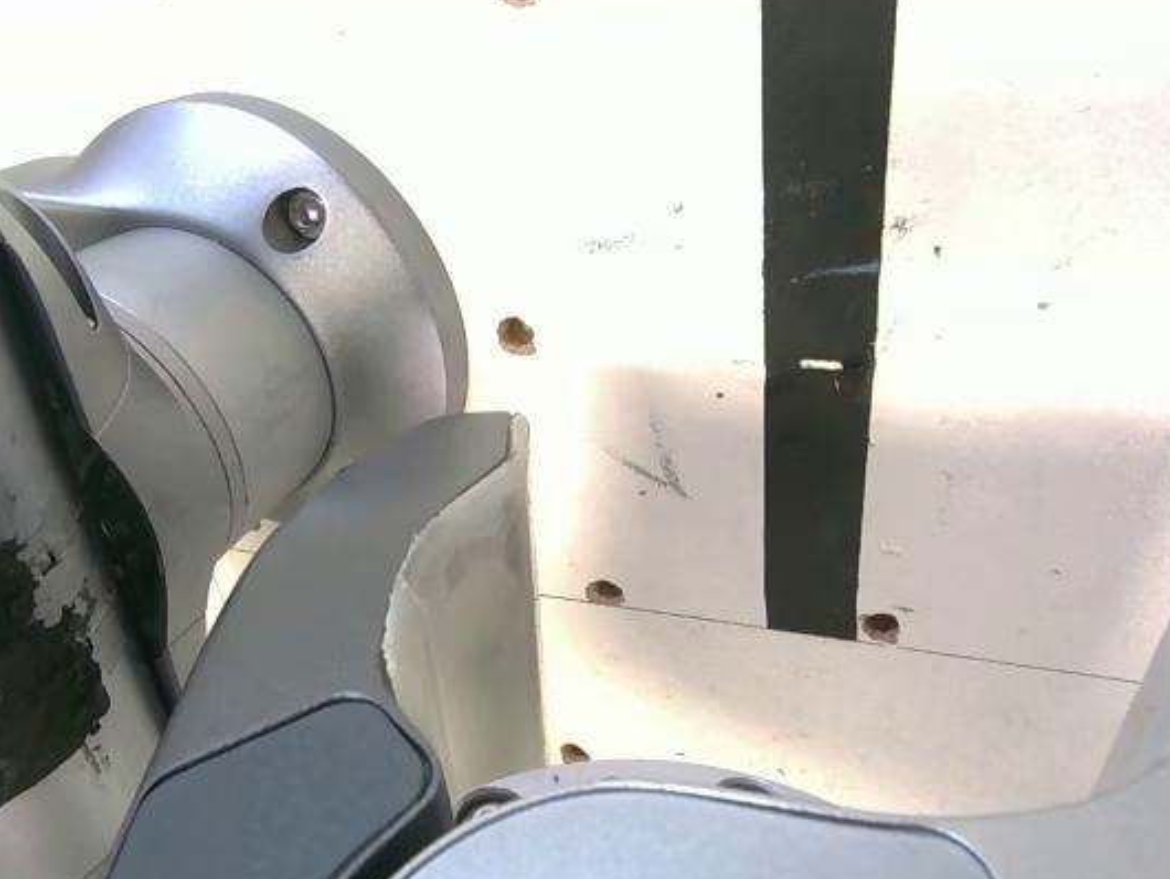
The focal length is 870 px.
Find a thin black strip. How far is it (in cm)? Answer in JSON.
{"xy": [826, 20], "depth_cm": 13.3}
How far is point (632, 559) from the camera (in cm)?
20.9
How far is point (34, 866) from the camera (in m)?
0.13
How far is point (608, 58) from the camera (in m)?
0.15
